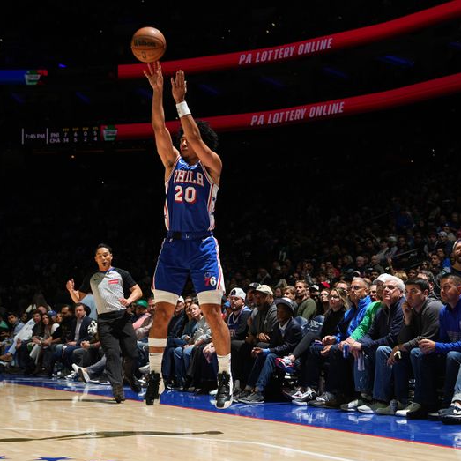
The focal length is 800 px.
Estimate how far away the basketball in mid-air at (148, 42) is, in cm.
627.0
